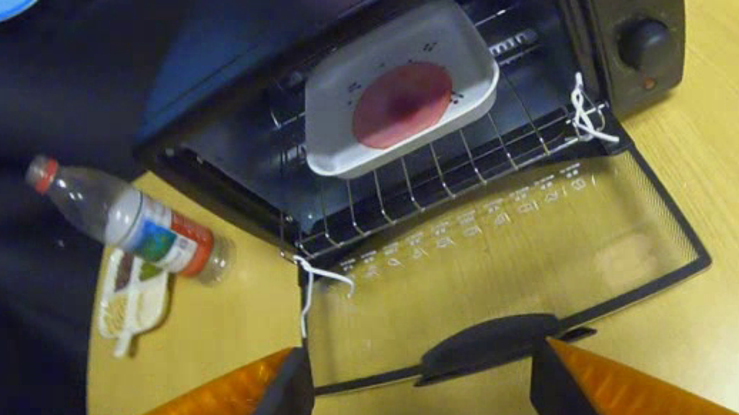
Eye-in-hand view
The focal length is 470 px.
closer one? the point at <111, 412> / the point at <534, 143>
The point at <534, 143>
Estimate depth: the point at <171, 278>. No need to be exact.
494 millimetres
Is the point at <233, 246> nearer to the camera than the point at <294, 56>, or the other way round?
The point at <294, 56>
